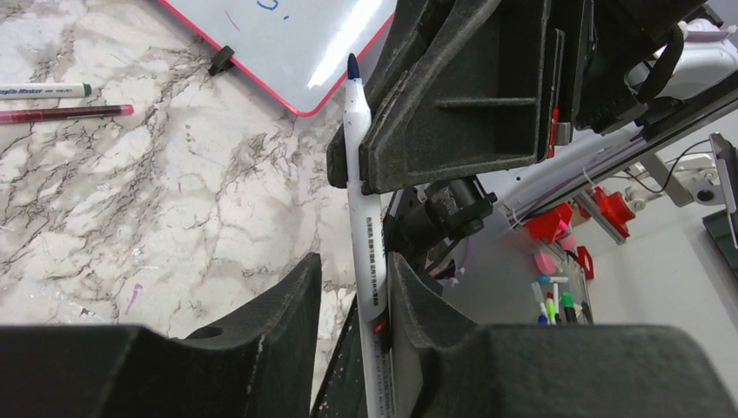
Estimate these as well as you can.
1. If the dark red pen located at <34, 115> is towed to the right on screen, is it being pulled toward the thin white pen located at <365, 205>?
Yes
2. A hand sweeping in sideways from the left side of the frame would come level with which one first, the thin white pen located at <365, 205> or the dark red pen located at <34, 115>?
The dark red pen
